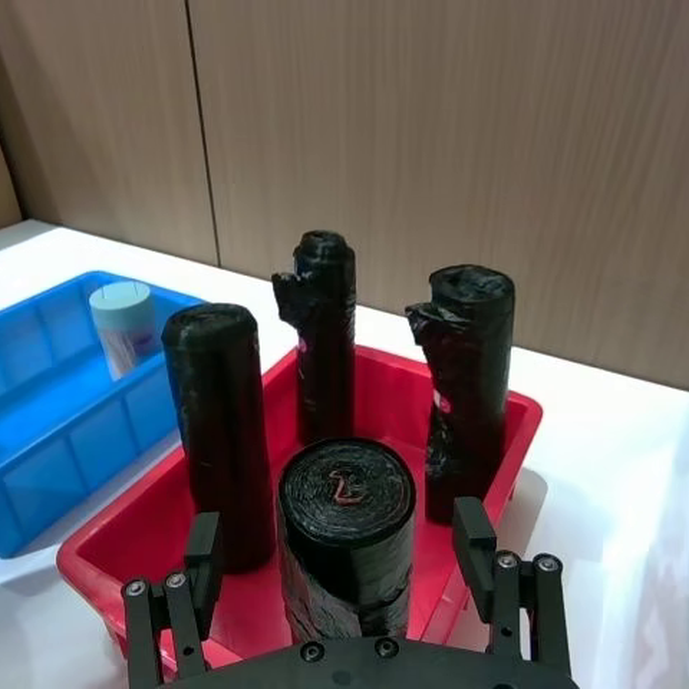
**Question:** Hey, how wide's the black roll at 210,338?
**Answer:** I'd estimate 1.6 in.

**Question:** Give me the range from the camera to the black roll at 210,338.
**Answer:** It's 10.1 in away.

